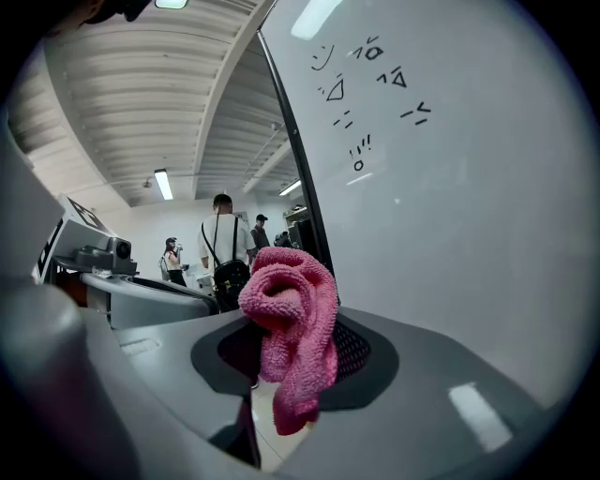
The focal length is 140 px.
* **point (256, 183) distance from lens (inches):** 129.3
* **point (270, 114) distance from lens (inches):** 61.9
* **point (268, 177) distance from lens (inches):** 131.6
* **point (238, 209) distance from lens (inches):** 138.7
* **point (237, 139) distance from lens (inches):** 74.1
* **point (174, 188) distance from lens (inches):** 97.8
